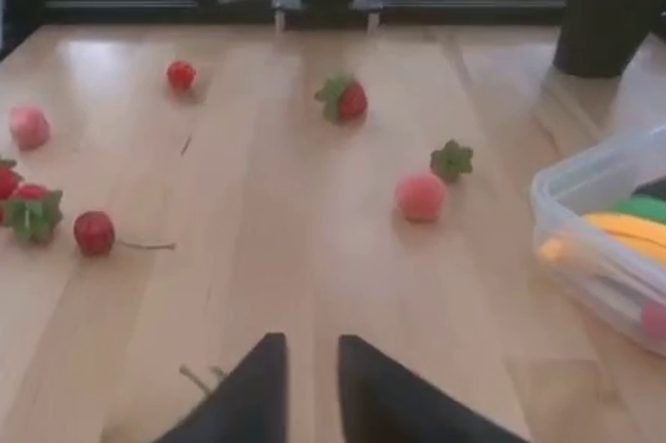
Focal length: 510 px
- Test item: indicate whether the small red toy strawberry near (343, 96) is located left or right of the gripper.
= right
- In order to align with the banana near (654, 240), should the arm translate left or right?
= right
